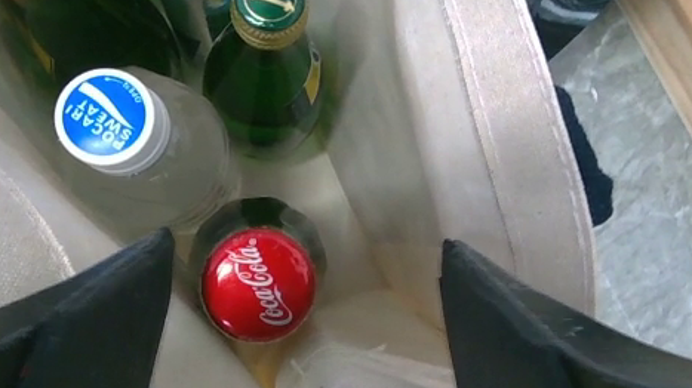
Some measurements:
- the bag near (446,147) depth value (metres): 0.17
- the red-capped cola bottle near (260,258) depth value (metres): 0.14
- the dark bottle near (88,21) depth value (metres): 0.24
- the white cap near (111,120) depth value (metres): 0.17
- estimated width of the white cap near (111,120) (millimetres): 34
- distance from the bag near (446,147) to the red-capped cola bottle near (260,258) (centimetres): 7
